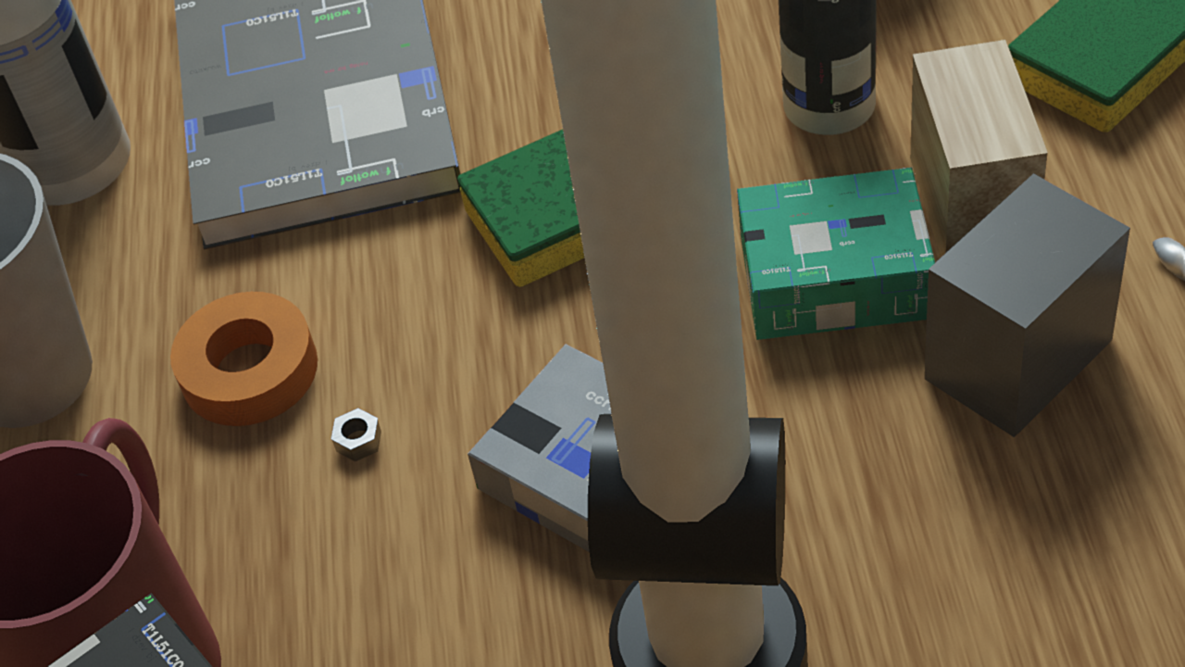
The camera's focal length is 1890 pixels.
Query: Judge whether the block located at (1024, 303) lies more than 60 inches away from the camera. (yes/no)
Result: No.
Query: Tell me how far into the scene pixel (974, 40) sits, measured from the camera. (in inches) No need to be exact.
Result: About 38 inches from the camera.
Query: Need depth of the mug located at (80, 542) from the camera. (in inches) No need to be exact.
Result: About 30 inches.
Query: The nut located at (352, 426) and pixel (766, 614): distance (inches)? No need to be exact.
Result: About 9 inches, straight-line.
